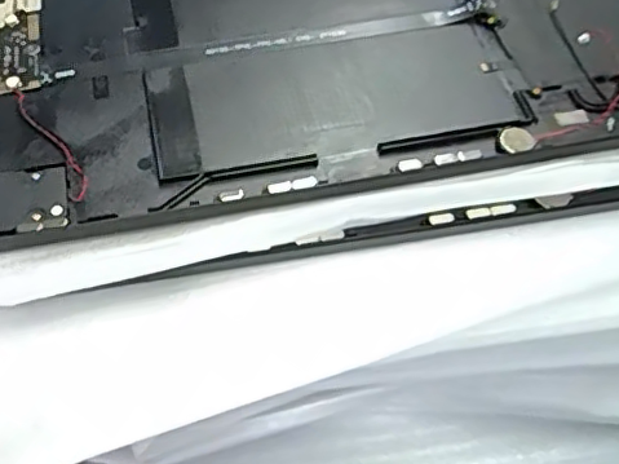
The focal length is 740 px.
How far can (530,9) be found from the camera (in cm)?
25.4

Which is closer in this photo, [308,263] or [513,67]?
[308,263]

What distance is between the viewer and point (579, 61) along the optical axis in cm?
24.2

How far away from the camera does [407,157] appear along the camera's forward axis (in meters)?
0.218

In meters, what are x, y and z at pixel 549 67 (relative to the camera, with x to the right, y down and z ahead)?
(0.075, -0.053, 0.240)

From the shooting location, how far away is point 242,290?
209 millimetres

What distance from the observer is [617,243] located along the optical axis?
0.221 m

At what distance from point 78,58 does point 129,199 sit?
0.062m

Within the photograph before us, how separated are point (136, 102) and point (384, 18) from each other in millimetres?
91

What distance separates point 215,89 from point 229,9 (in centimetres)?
3.9

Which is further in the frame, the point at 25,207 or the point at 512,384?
the point at 512,384

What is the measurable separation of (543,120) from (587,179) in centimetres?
2.4

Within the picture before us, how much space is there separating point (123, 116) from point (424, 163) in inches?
3.67

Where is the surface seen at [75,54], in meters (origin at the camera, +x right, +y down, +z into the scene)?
(-0.079, -0.060, 0.236)

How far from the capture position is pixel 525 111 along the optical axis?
0.761 ft

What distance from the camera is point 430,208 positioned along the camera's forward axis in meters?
0.211

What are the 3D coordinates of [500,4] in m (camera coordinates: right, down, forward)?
(0.063, -0.077, 0.250)

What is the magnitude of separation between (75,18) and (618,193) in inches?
7.12

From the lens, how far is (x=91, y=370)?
195mm

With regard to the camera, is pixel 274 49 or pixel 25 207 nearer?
pixel 25 207

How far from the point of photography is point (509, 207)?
0.710ft
